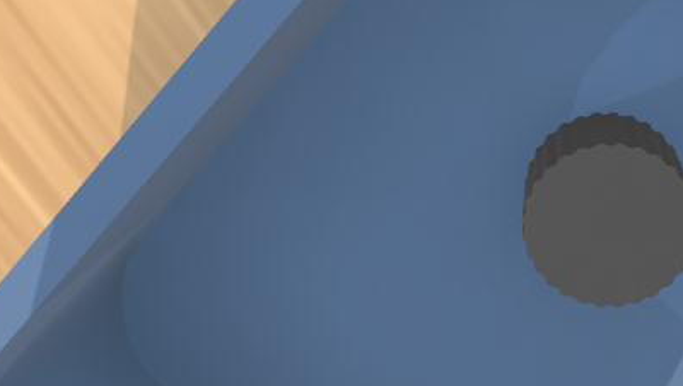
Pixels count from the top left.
<question>What depth would a depth sensor at the camera report for the bin at (388,308)? Answer in a sentence.</question>
<answer>The camera is 7.4 inches from the bin at (388,308).</answer>
<question>Which is closer to where the photo was taken from, the cap at (608,210) or the surface at (270,380)? Tell me briefly.</question>
<answer>Looks like the cap at (608,210).</answer>
<question>Please tell me the depth of the surface at (455,33) as seen from the camera. Tell me briefly.</question>
<answer>Around 6.6 inches.</answer>
<question>When you look at this picture and think about how far things are from the camera, which would you say is nearer, the surface at (562,152) or the surface at (584,371)? Tell me briefly.</question>
<answer>Looks like the surface at (562,152).</answer>
<question>the depth at the surface at (115,371)? Tell me briefly.</question>
<answer>Maybe 7.6 inches.</answer>
<question>The surface at (490,332) — depth? Tell me briefly.</question>
<answer>Roughly 7.3 inches.</answer>
